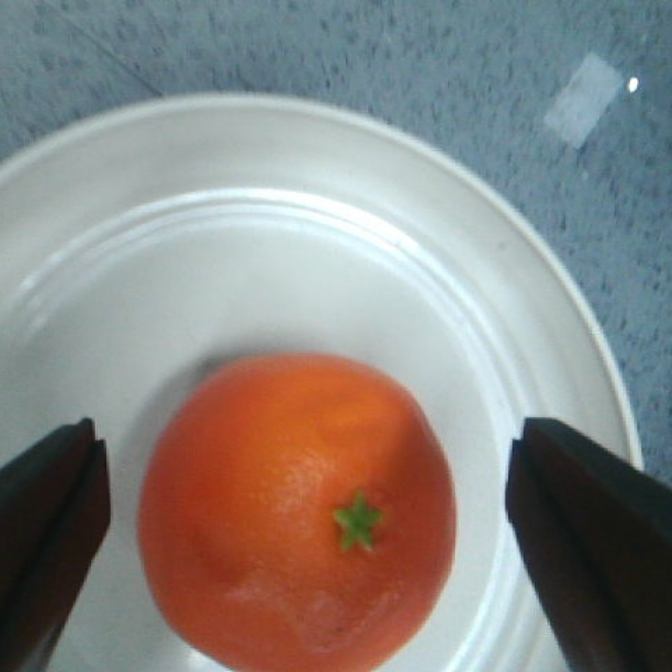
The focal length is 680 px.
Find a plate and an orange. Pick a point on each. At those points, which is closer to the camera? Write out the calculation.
Plate: at (175, 237), depth ≈ 19.4 cm
Orange: at (297, 525), depth ≈ 13.1 cm
Comparison: 13.1 < 19.4
Answer: orange
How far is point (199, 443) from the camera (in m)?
0.140
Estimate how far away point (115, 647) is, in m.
0.172
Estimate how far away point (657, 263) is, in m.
0.237
